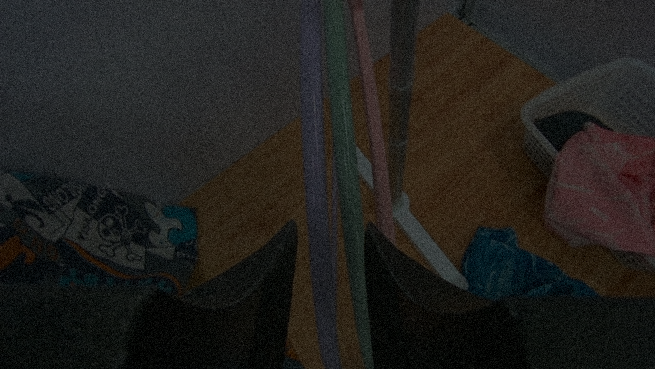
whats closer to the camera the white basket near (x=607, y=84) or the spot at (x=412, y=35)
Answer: The spot at (x=412, y=35) is nearer.
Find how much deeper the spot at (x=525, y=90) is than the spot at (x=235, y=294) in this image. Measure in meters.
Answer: 0.644 metres, approximately.
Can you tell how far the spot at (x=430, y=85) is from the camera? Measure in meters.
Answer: It's about 0.743 metres away.
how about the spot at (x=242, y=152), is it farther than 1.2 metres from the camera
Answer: no
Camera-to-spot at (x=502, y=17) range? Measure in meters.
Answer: Depth: 0.798 metres.
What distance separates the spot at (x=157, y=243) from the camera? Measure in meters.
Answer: The spot at (x=157, y=243) sits about 0.580 metres away.
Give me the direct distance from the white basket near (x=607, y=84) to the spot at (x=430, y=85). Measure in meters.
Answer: Estimated: 0.327 metres.
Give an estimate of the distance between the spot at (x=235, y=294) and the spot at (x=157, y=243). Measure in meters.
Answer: 0.589 metres or so.
